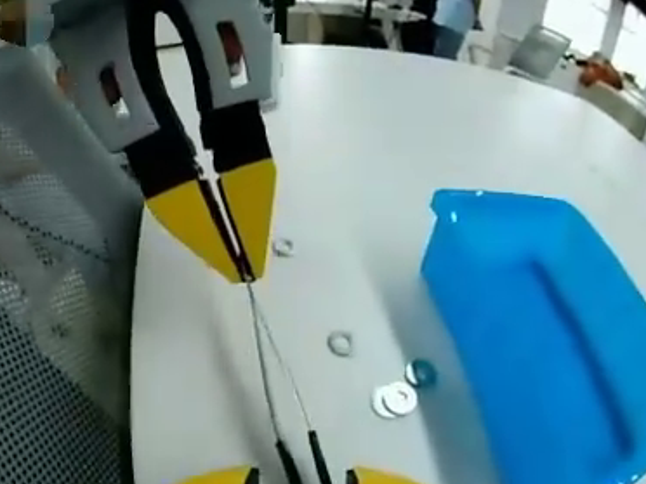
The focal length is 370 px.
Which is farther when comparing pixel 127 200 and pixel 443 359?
pixel 127 200

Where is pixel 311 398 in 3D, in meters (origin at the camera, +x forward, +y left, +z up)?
(0.153, 0.005, -0.070)

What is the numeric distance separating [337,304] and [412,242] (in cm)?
7.7

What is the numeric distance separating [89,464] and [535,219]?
0.291m

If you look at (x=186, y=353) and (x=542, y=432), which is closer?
(x=542, y=432)

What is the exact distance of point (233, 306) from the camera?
186 mm

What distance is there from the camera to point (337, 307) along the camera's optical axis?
193 mm

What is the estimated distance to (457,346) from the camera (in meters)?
0.177

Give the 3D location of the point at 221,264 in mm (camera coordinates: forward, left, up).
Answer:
(138, 39, -8)

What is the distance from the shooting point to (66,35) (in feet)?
0.302

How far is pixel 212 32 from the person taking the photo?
0.350 ft

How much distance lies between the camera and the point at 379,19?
187.2 cm

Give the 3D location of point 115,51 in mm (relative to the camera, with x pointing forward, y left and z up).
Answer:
(103, 71, 71)

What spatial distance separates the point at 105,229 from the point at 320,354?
16.3 cm

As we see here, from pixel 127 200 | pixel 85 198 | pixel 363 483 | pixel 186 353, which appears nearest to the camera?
pixel 363 483

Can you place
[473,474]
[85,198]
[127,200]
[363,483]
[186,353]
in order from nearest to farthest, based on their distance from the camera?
[363,483], [473,474], [186,353], [85,198], [127,200]

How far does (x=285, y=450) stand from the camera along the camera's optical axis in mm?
133

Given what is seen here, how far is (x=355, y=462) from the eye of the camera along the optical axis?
0.132 m

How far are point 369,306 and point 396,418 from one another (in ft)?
0.214

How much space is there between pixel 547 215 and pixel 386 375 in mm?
156

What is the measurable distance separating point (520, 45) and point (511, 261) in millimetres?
2157

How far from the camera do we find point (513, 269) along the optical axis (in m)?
0.225

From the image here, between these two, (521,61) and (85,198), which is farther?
(521,61)
